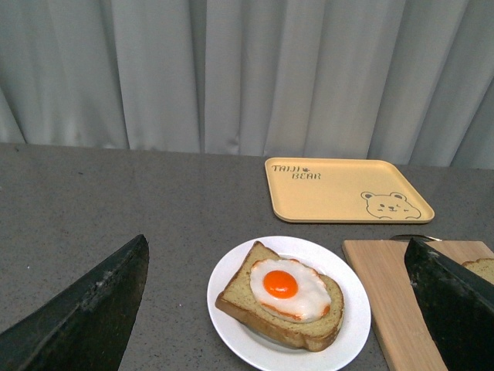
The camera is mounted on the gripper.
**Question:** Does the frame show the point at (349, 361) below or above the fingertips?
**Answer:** below

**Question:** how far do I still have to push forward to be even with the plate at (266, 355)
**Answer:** about 11.6 centimeters

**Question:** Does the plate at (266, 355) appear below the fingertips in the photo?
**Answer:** yes

